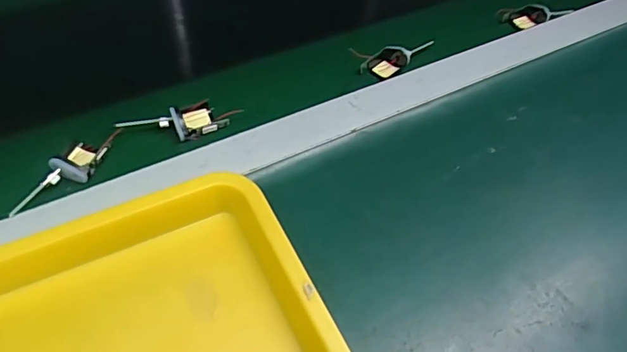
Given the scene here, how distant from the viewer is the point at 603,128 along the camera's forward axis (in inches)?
18.82

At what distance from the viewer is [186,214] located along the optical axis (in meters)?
0.391

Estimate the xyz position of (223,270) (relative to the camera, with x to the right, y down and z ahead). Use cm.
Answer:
(-7.3, 7.6, 37.5)

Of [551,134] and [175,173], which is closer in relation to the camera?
[175,173]

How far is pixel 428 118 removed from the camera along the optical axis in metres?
0.492

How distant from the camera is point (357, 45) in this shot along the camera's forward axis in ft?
1.823

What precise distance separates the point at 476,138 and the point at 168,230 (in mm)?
320

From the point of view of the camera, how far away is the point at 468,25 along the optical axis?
0.608 m

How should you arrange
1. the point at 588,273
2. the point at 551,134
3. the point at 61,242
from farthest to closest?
the point at 551,134 → the point at 588,273 → the point at 61,242

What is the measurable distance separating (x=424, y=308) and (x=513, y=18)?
439 millimetres

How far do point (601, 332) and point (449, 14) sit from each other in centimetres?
42.6

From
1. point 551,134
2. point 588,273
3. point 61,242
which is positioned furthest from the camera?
point 551,134

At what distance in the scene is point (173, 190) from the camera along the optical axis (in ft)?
1.273

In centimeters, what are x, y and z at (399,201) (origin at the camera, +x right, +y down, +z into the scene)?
(8.1, 2.4, 43.8)

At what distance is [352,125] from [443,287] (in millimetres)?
186

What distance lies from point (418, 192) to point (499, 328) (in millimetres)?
138

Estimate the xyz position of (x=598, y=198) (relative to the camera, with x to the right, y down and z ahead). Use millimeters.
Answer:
(261, 21, 427)

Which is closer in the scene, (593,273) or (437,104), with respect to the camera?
(593,273)

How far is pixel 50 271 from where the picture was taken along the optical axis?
1.166 ft

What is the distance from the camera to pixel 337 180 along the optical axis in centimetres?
44.4

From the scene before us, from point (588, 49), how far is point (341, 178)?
361 mm

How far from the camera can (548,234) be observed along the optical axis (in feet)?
1.363

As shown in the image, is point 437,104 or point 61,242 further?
point 437,104
